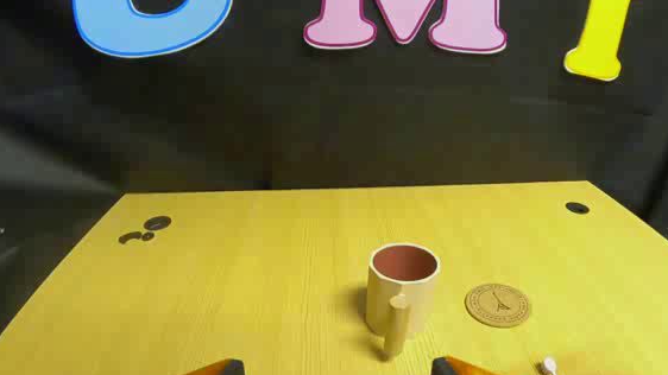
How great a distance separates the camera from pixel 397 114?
2.235 ft

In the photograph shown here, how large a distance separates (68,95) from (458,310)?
2.570 ft

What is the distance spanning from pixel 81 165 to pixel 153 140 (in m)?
0.193

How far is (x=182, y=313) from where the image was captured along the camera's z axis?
0.435m

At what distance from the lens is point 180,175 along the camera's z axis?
733 millimetres

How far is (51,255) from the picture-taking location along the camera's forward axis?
64.6 cm

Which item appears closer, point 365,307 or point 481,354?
point 481,354

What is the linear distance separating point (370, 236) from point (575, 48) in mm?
567

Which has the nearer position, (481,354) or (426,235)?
(481,354)

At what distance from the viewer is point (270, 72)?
24.45 inches

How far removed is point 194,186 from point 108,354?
0.461m

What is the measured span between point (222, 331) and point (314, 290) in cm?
13.8

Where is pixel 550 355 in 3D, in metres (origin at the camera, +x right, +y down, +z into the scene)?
(0.255, 0.221, 0.354)

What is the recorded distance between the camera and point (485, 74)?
62.4 cm

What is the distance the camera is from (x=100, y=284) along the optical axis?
47.3 cm

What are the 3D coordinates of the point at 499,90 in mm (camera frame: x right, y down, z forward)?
(308, -208, 645)

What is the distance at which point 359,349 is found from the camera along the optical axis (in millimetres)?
392

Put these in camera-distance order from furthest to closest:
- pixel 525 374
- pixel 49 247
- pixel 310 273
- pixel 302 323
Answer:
pixel 49 247
pixel 310 273
pixel 302 323
pixel 525 374

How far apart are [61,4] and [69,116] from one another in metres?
0.259

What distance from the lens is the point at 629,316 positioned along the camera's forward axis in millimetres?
390

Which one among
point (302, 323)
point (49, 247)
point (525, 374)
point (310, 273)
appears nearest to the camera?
point (525, 374)

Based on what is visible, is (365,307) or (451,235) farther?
(451,235)

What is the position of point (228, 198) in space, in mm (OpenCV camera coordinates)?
(-211, 25, 743)
